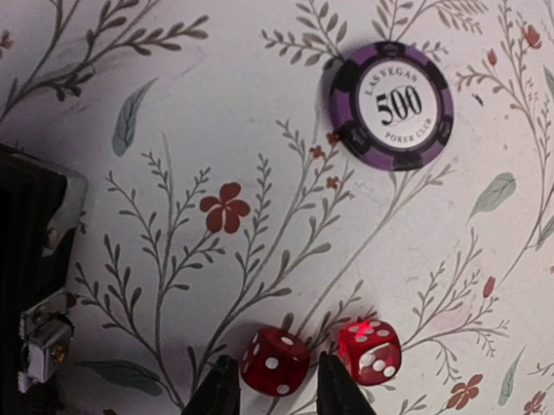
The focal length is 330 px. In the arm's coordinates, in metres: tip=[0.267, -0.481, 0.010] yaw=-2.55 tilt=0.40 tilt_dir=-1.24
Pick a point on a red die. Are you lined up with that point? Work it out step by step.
Red die: pixel (371, 354)
Going straight down, the gripper lands at: (279, 368)
Gap right in the image ≈ 0.025 m
Gap up in the image ≈ 0.009 m
Image right, in the arm's axes = (cos(yaw), sin(yaw)) = (cos(-2.55), sin(-2.55)) = (-0.830, -0.558)
Image up, in the arm's axes = (-sin(yaw), cos(yaw)) = (0.558, -0.830)
Move = gap right · image right + gap up · image up = 0.025 · (-0.830, -0.558) + 0.009 · (0.558, -0.830) = (-0.016, -0.021) m
Target = tip + move = (0.267, -0.481) + (-0.016, -0.021) = (0.251, -0.502) m
Length of the move = √((-0.016)² + (-0.021)²) = 0.026 m
Lined up (within 0.02 m)? 0.026 ≥ 0.02, so no
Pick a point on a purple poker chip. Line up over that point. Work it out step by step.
Purple poker chip: pixel (390, 102)
Going straight down, the gripper lands at: (279, 368)
Gap right in the image ≈ 0.032 m
Gap up in the image ≈ 0.080 m
Image right, in the arm's axes = (cos(yaw), sin(yaw)) = (cos(-2.55), sin(-2.55)) = (-0.830, -0.558)
Image up, in the arm's axes = (-sin(yaw), cos(yaw)) = (0.558, -0.830)
Move = gap right · image right + gap up · image up = 0.032 · (-0.830, -0.558) + 0.080 · (0.558, -0.830) = (0.018, -0.084) m
Target = tip + move = (0.267, -0.481) + (0.018, -0.084) = (0.285, -0.565) m
Length of the move = √(0.018² + (-0.084)²) = 0.086 m
Lined up before moving (within 0.02 m)? 0.086 ≥ 0.02, so no
